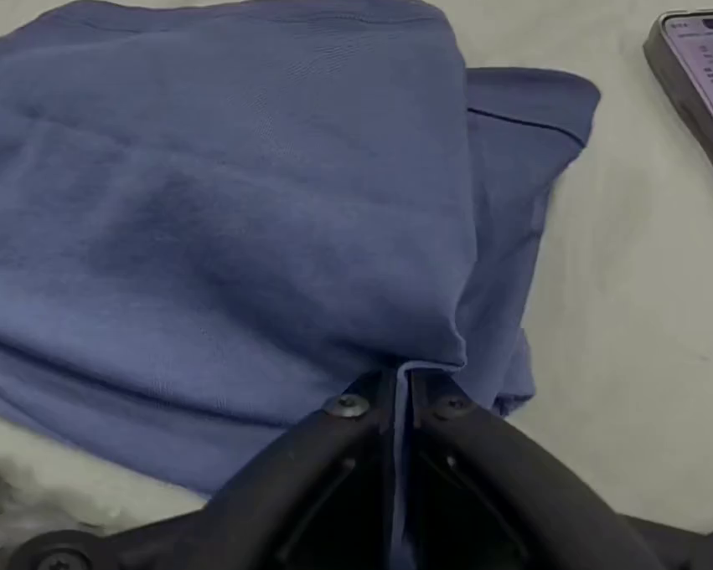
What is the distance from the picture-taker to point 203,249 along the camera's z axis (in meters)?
0.177

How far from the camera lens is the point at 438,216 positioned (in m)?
0.171

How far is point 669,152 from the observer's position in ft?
0.477

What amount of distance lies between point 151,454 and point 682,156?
0.783ft

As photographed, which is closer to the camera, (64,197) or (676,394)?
(676,394)

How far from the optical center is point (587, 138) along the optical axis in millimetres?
160

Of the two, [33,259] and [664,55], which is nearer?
[664,55]

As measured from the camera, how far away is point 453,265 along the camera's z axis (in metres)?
0.165

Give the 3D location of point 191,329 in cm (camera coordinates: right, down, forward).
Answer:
(-6.4, 1.9, 18.1)

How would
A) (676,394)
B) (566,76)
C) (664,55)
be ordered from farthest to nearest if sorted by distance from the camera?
(566,76) > (664,55) > (676,394)

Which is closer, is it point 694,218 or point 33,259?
point 694,218

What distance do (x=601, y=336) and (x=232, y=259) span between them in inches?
5.08

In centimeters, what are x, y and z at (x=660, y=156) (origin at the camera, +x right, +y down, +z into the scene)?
(11.1, -4.3, 14.5)

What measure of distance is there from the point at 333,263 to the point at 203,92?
9.6 centimetres

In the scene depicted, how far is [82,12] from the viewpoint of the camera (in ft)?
0.698

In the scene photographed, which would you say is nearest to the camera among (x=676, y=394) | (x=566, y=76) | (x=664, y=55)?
(x=676, y=394)

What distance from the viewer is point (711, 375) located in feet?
0.413

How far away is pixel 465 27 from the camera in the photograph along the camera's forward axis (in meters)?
0.164

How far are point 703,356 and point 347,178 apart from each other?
0.141 meters

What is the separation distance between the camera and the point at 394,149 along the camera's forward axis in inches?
7.07

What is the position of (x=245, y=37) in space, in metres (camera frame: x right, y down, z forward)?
(-0.055, -0.112, 0.198)

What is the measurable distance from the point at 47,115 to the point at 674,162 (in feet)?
0.899

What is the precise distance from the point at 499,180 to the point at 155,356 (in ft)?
0.508
